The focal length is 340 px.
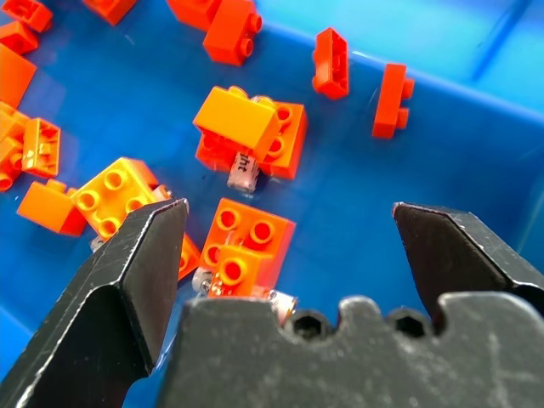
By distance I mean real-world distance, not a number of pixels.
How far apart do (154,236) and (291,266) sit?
0.301ft

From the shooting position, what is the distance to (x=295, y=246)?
0.157 m

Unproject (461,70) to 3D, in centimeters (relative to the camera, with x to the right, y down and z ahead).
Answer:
(9.3, -6.4, 15.9)

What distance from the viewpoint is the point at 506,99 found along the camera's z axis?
151 millimetres

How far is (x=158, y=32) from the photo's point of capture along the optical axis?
0.663 ft

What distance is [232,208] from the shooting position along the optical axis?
151 millimetres

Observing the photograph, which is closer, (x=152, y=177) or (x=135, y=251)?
(x=135, y=251)

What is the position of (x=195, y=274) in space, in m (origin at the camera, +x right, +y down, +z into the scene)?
(-0.035, 0.034, 0.158)

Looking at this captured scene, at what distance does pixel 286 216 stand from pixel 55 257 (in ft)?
0.417

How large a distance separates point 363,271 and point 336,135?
0.066 m

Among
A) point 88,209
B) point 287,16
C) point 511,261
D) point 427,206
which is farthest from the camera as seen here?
point 287,16

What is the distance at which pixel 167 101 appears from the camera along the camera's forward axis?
190mm

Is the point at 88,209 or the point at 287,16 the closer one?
the point at 88,209

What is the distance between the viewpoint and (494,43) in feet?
0.524

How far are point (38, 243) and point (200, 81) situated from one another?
0.127 meters

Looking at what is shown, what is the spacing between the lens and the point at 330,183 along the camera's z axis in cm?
16.1

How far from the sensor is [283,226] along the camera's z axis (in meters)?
0.145

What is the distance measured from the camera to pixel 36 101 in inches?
8.19

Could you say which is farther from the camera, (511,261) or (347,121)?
(347,121)

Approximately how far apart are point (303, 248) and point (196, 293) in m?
0.055

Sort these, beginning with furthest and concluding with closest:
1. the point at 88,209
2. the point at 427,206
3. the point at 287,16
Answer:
the point at 287,16, the point at 88,209, the point at 427,206

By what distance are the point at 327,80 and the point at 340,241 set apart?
7.4 centimetres

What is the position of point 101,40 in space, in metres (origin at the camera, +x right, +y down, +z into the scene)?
(-0.106, -0.103, 0.210)
